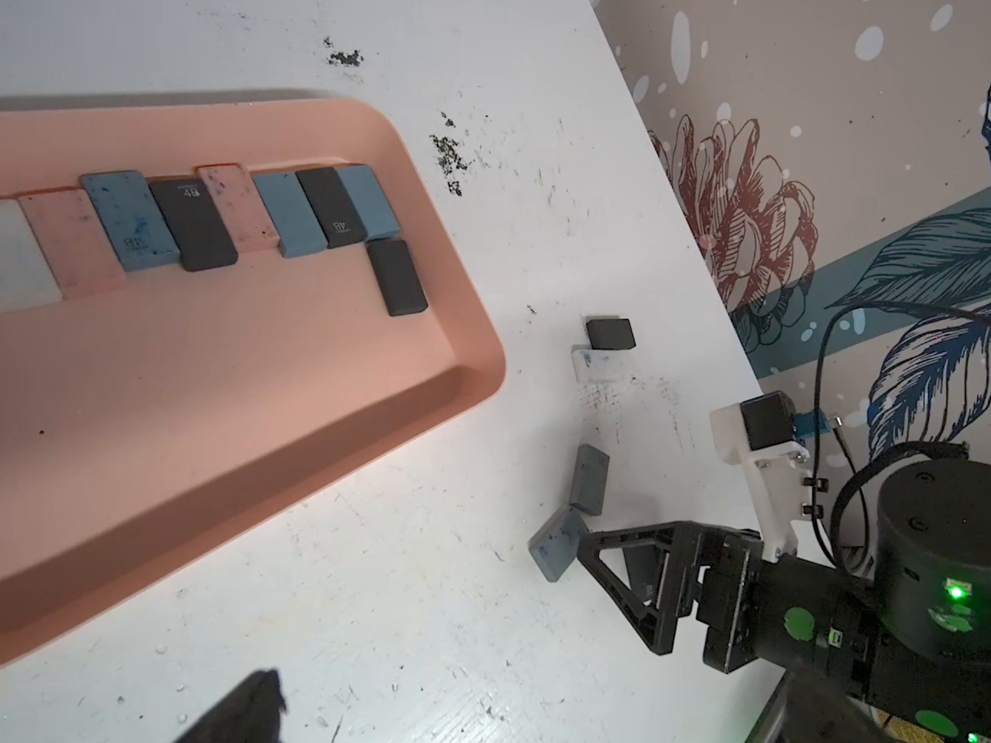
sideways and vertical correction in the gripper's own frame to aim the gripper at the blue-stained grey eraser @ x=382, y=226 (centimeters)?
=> Shift 9.4 cm to the left and 3.2 cm up.
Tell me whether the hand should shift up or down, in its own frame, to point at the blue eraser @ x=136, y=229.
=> For pointing at the blue eraser @ x=136, y=229, the required vertical shift in the tool frame is up.
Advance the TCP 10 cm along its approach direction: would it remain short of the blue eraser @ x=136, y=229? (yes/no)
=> yes
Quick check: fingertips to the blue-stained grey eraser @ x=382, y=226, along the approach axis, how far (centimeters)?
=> 27.8 cm more.
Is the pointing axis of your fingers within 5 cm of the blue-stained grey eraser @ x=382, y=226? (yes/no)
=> no
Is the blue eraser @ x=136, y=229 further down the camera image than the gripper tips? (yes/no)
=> No.
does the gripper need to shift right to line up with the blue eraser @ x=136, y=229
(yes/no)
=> no
